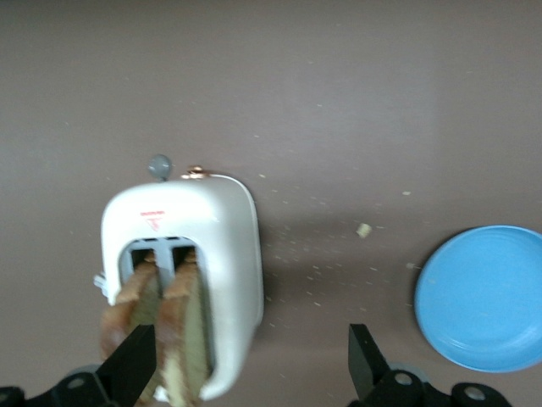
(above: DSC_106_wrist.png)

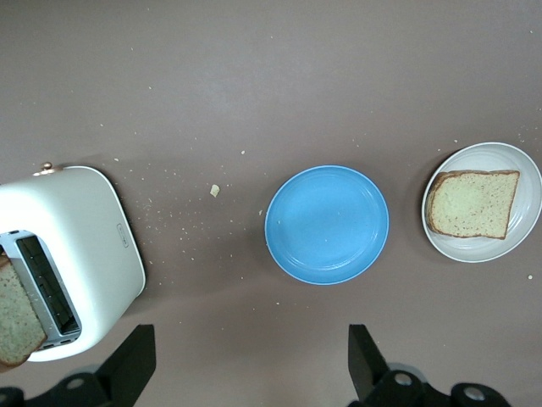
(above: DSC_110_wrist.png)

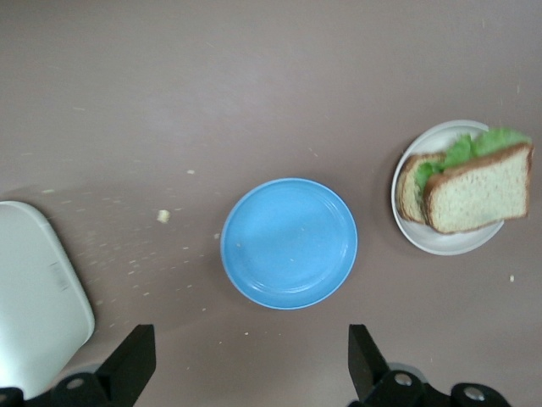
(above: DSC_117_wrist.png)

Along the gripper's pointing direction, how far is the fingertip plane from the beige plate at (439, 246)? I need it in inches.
13.6 in forward.
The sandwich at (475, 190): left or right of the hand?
Looks like right.
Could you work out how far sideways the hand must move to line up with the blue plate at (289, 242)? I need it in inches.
Roughly 1.3 in to the right for the blue plate at (289, 242).
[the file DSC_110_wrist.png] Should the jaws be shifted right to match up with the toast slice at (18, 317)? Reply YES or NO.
NO
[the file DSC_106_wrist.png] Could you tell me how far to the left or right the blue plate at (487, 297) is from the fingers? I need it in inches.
Estimate: 11.7 in to the right.
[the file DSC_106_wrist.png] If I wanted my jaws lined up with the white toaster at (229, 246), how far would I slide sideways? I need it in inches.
Best guess: 1.3 in to the left.
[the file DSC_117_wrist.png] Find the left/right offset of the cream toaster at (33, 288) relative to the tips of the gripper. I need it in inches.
10.6 in to the left, roughly.
